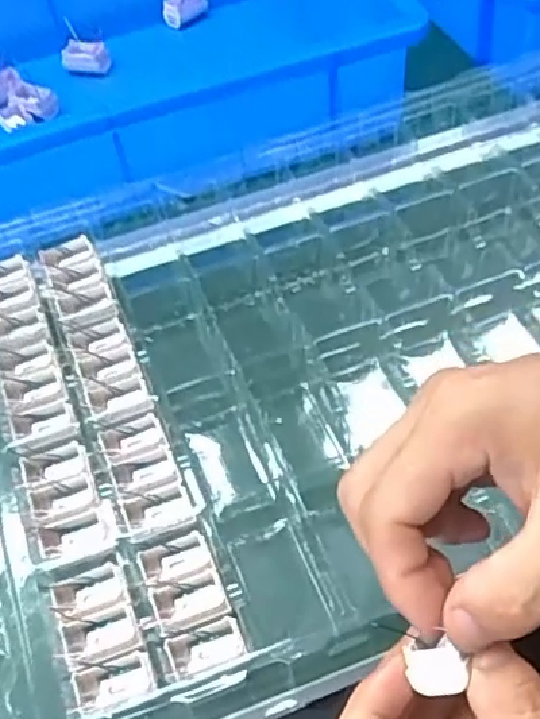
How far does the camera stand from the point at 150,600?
13.06 inches

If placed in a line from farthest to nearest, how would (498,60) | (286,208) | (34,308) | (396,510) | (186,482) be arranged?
(498,60)
(286,208)
(34,308)
(186,482)
(396,510)

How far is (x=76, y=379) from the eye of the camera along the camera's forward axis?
0.430 m

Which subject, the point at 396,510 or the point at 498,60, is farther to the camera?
the point at 498,60

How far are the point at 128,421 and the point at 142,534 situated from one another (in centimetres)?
7.2

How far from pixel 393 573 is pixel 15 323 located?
321 millimetres

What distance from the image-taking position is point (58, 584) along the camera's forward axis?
0.342 m

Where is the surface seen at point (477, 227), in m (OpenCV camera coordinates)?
(0.132, -0.077, 0.506)

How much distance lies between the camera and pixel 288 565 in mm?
356

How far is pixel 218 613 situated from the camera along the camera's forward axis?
32.4cm

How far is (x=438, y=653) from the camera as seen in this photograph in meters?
0.223

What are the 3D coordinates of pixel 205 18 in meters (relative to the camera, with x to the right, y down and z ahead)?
(-0.053, -0.277, 0.743)

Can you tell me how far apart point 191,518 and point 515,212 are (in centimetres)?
30.1

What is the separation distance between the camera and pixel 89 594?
345mm

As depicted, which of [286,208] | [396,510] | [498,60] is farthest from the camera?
[498,60]

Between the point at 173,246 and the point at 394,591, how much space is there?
0.355 metres

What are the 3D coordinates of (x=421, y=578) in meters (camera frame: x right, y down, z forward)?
(0.048, 0.069, 0.226)

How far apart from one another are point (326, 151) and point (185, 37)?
0.249 meters

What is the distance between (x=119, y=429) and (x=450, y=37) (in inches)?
18.06

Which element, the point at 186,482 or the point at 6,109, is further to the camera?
the point at 6,109

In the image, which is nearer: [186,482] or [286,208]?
[186,482]

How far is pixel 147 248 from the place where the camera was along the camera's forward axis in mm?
533

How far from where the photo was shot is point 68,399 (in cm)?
42.3
